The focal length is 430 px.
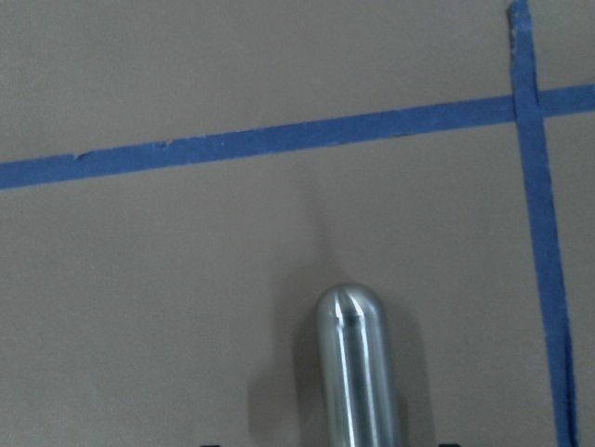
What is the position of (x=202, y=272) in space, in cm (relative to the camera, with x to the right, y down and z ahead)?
(-3.6, 1.7, 16.2)

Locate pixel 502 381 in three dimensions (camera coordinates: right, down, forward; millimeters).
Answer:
(76, 58, 161)

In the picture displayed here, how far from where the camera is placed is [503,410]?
0.528ft

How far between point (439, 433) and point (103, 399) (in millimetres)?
127

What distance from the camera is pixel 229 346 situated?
16.2cm

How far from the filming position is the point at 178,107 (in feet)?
0.527

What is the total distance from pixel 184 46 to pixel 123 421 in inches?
5.60

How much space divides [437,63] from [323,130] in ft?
0.159

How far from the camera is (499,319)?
0.160 metres

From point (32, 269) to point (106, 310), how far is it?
0.032 metres

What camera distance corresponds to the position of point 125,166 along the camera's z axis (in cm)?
16.1

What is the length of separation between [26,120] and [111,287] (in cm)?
7.0

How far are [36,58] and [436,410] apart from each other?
0.199 meters

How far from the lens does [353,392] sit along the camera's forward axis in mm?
147

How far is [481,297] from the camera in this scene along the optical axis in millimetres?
160

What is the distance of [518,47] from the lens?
0.521 feet

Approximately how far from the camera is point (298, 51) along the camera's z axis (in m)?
0.160

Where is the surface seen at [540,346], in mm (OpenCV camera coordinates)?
(90, 45, 160)
